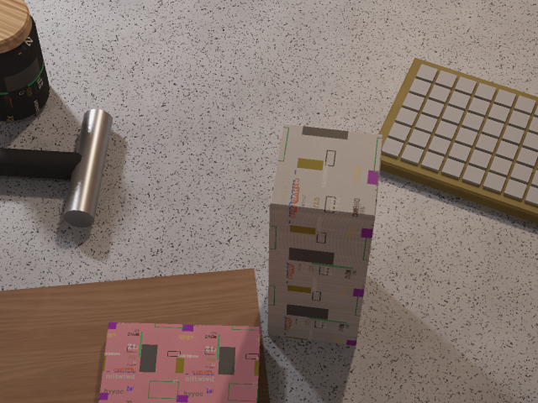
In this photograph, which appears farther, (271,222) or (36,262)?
(36,262)

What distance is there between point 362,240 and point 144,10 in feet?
1.459

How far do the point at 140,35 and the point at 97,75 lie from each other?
0.064 meters

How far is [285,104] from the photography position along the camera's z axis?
1091 millimetres

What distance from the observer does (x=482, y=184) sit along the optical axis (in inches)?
40.32

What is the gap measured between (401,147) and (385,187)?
39 millimetres

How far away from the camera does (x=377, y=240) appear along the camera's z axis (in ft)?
3.303

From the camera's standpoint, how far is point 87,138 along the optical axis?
103.4cm

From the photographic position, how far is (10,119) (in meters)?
1.068

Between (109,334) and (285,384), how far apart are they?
145mm

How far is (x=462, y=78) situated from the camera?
108.9 cm

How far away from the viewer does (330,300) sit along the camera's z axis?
894 mm

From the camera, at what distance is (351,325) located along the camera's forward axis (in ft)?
3.022

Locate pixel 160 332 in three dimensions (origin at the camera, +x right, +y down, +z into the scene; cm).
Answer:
(-8.6, 10.5, 93.4)

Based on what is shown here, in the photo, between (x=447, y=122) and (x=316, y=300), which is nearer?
(x=316, y=300)

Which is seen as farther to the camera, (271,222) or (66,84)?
(66,84)

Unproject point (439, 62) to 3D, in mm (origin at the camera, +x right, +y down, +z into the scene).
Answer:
(163, -134, 1122)

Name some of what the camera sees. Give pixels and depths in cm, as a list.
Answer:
- hammer (69, 166): 102.0 cm
